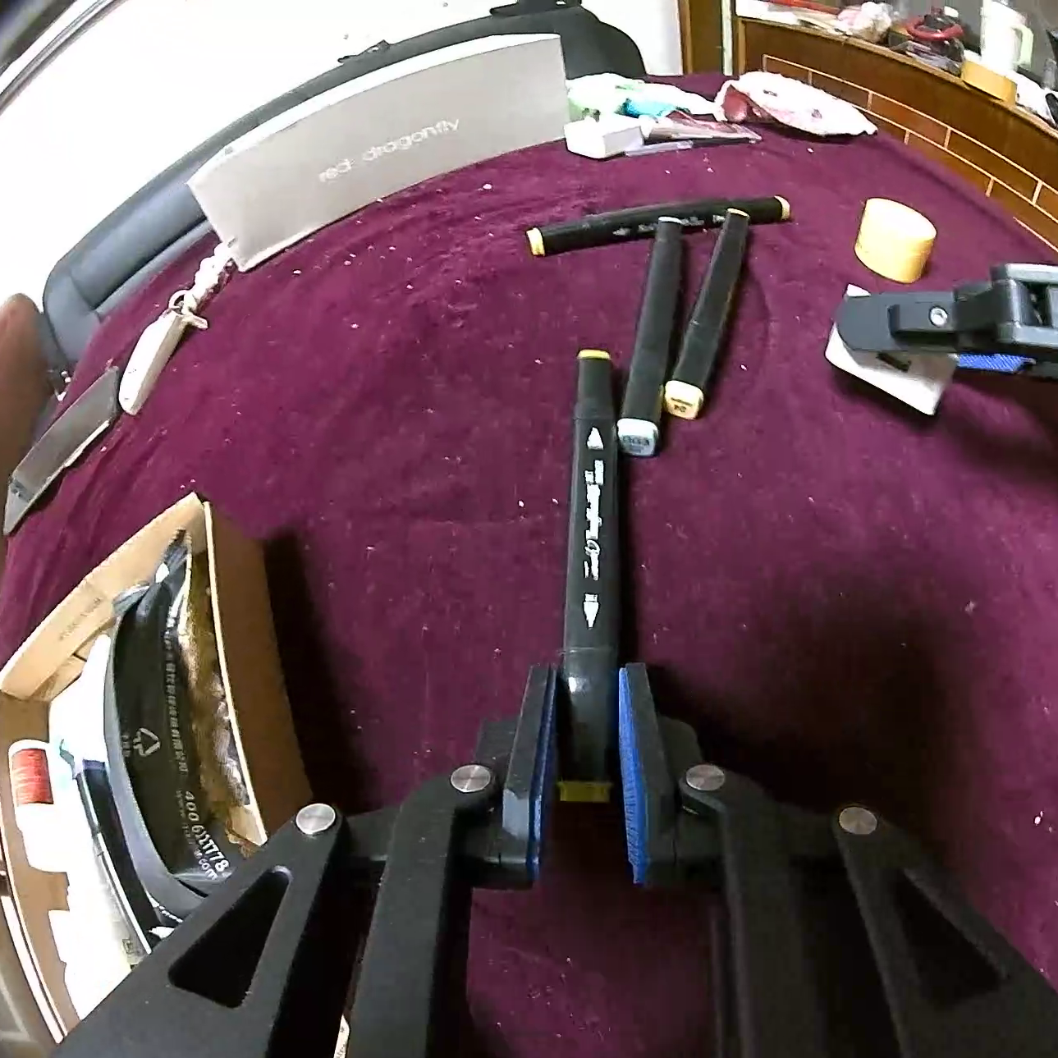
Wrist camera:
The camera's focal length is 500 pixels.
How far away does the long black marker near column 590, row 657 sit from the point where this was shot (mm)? 121 mm
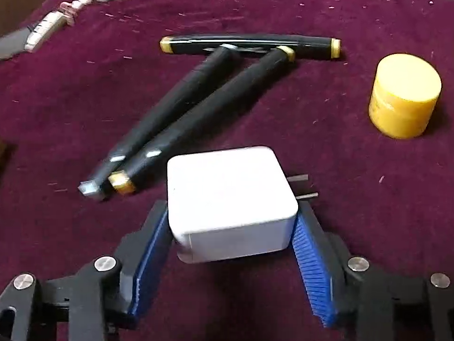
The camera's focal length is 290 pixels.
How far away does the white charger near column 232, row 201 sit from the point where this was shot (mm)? 102 mm
